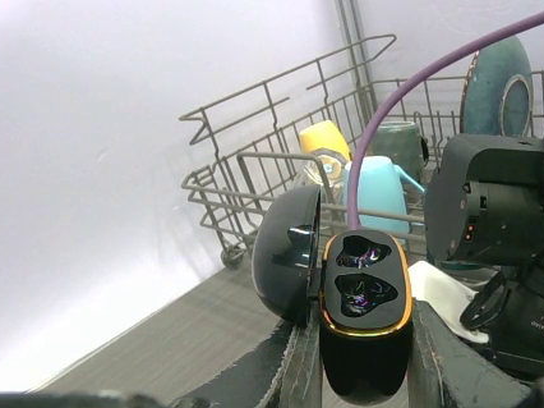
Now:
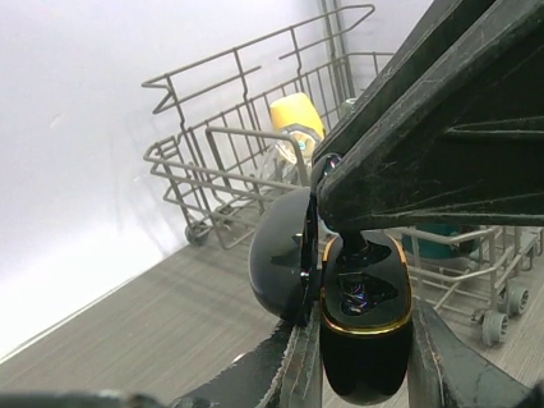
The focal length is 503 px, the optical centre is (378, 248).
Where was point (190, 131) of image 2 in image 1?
[224, 160]
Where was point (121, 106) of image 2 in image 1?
[161, 140]
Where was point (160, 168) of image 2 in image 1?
[196, 195]
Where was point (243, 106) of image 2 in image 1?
[273, 135]
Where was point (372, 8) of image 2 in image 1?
[393, 37]
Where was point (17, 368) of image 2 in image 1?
[67, 386]
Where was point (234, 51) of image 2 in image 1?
[263, 84]
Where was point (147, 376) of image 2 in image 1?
[185, 391]
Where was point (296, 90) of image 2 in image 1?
[324, 118]
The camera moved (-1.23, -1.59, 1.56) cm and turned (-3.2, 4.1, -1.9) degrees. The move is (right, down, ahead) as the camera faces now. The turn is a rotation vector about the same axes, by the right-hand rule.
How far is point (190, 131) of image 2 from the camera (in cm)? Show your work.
In image 1: (224, 160)
Lens distortion: small
Without the rotation = (224, 160) rotated by (3.2, -4.1, 1.9) degrees = (185, 122)
Disparity in y = 122 − 131 = -9 px, too small to triangulate
Depth by eye ≈ 72.2 cm
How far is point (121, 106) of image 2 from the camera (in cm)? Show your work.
In image 1: (161, 140)
Lens distortion: small
Without the rotation = (161, 140) rotated by (3.2, -4.1, 1.9) degrees = (118, 98)
Disparity in y = 98 − 106 = -8 px, too small to triangulate
Depth by eye ≈ 66.4 cm
